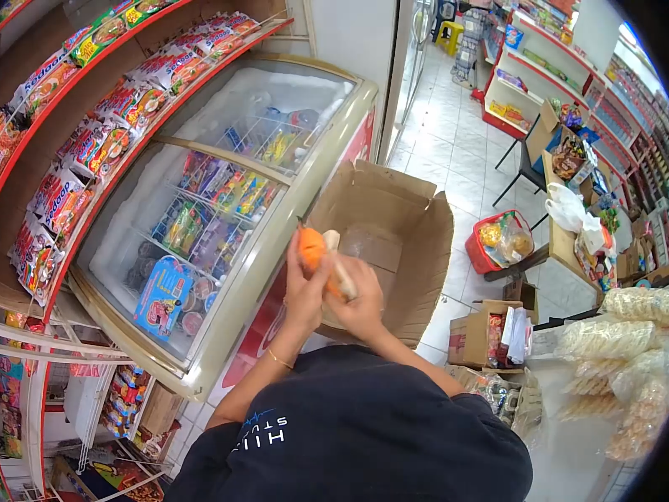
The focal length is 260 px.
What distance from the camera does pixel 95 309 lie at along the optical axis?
431 millimetres

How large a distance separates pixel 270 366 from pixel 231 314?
0.223 meters

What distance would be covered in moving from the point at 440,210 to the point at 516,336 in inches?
28.58

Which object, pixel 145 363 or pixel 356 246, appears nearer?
pixel 145 363

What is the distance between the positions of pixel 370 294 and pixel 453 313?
1.193m

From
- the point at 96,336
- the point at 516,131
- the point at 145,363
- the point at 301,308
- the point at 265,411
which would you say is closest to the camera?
the point at 265,411

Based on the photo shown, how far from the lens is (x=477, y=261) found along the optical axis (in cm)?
130.1

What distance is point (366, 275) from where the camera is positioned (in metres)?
0.381

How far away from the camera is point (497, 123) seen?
1863mm

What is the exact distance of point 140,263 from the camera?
75.4cm

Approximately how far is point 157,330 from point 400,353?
21.06 inches

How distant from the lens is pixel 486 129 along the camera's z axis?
1907 millimetres

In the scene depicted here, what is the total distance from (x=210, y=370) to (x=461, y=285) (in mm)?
1375

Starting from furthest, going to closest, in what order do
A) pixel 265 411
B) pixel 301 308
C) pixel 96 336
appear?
1. pixel 96 336
2. pixel 301 308
3. pixel 265 411

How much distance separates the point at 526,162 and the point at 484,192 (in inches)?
16.36

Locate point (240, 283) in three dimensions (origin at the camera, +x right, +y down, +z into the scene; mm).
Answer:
(-203, 71, 527)

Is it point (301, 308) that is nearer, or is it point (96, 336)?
point (301, 308)

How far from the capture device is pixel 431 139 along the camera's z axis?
179.3cm

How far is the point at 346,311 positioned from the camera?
1.177 feet

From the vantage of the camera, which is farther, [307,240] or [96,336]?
[96,336]

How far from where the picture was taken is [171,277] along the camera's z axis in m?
0.525

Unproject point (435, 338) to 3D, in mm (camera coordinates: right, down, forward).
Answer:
(559, 465, 1260)

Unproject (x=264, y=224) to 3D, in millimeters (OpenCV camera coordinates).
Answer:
(-164, -63, 589)
